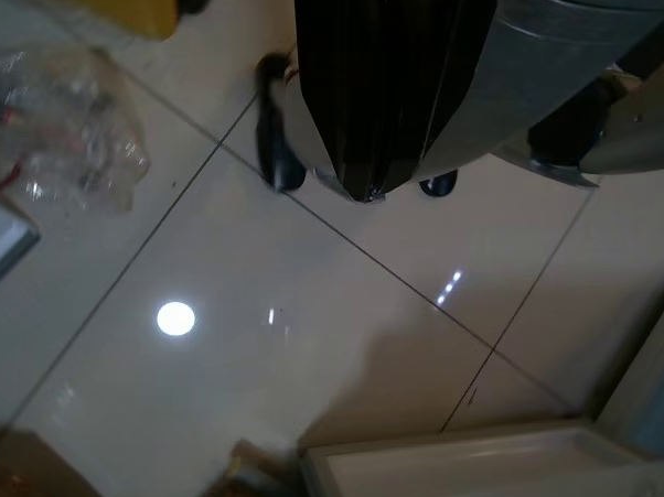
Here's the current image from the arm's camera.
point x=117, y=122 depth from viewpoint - 539 mm
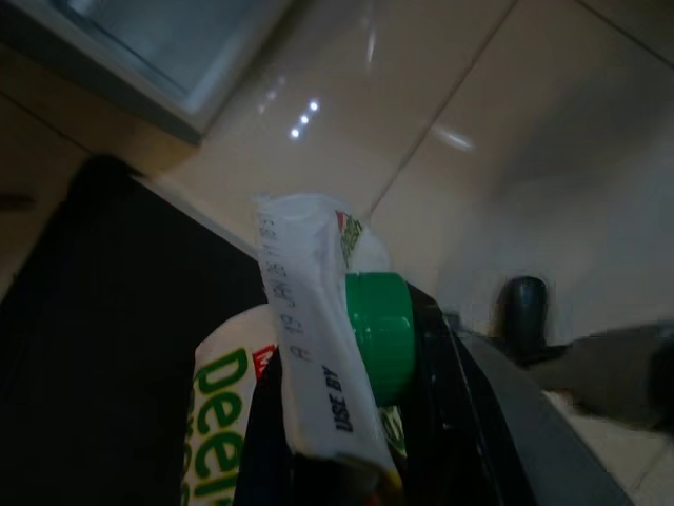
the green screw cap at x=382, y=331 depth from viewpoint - 75 mm
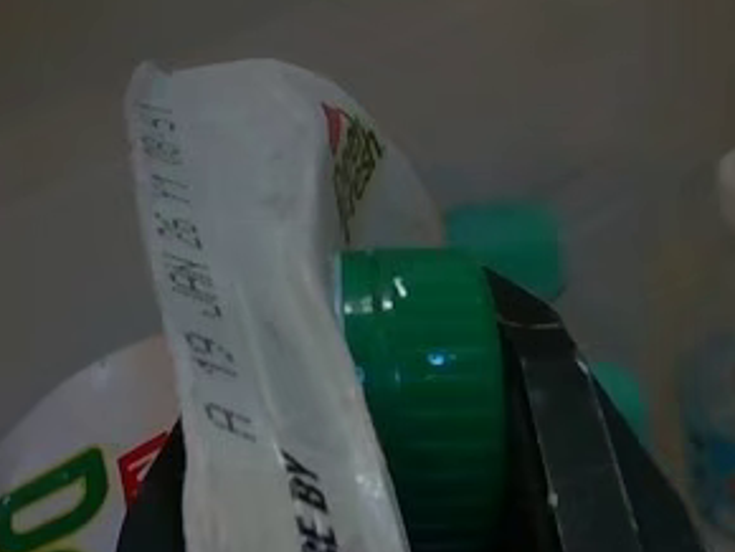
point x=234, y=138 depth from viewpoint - 92 mm
